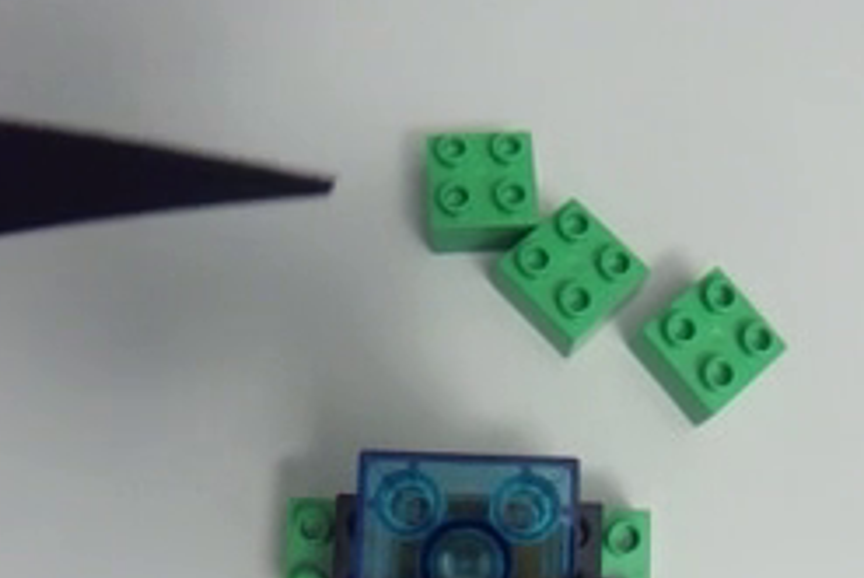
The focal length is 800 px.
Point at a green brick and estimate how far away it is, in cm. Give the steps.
Pixel: (568, 271)
Edge pixels: (526, 317), (610, 232)
Size in pixels = √((610 − 526)² + (317 − 232)²) = 120 px
Actual size ≈ 3.4 cm
Distance from the camera = focal length × actual size / size in pixels = 800 × 3.4 / 120 = 22.7 cm
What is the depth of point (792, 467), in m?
0.23
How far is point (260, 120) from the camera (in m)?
0.25
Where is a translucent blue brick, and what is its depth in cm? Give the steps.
Pixel: (459, 513)
Edge pixels: (354, 559), (571, 568)
Size in pixels = √((571 − 354)² + (568 − 559)²) = 217 px
Actual size ≈ 3.0 cm
Distance from the camera = focal length × actual size / size in pixels = 800 × 3.0 / 217 = 11.1 cm
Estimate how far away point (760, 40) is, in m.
0.26
